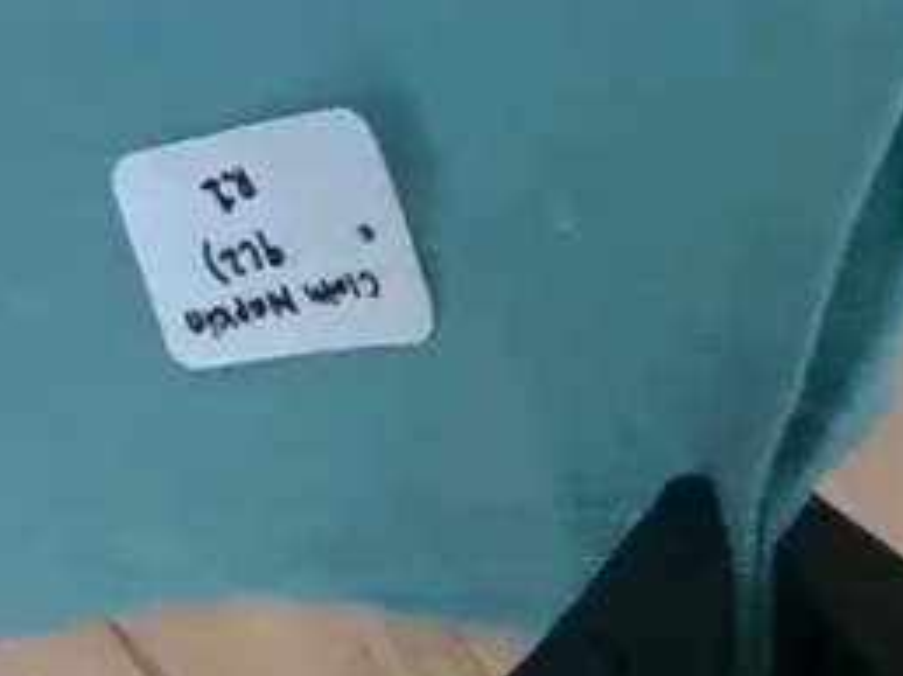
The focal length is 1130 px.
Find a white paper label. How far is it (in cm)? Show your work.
Pixel: (271, 243)
Edge pixels: (145, 278), (404, 217)
Apparent size = √((404 - 145)² + (278 - 217)²) = 266 px
Real size ≈ 4.2 cm
Distance = focal length × real size / apparent size = 1130 × 4.2 / 266 = 17.8 cm
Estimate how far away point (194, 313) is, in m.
0.179
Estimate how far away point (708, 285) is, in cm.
17.1
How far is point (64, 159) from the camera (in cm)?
17.4
